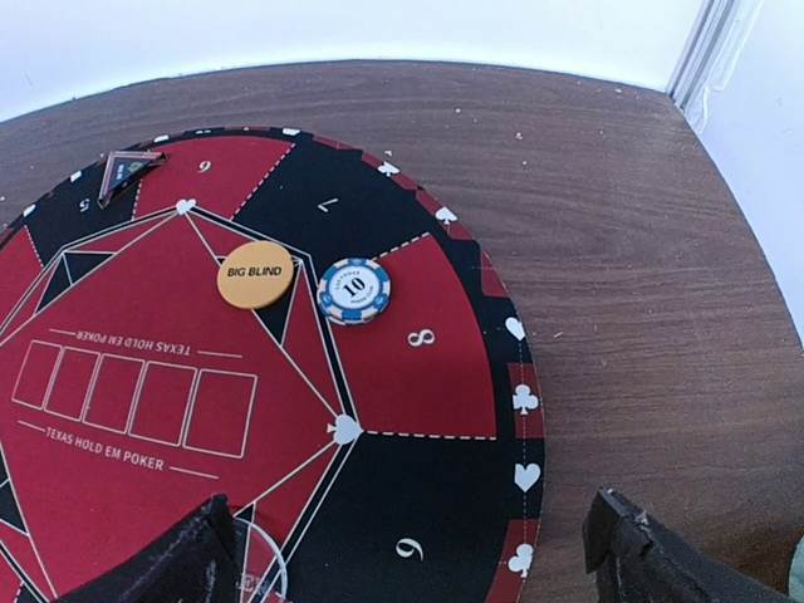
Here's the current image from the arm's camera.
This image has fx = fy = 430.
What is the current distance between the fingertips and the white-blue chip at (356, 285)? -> 16.0 cm.
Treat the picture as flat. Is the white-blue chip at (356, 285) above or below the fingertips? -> Above.
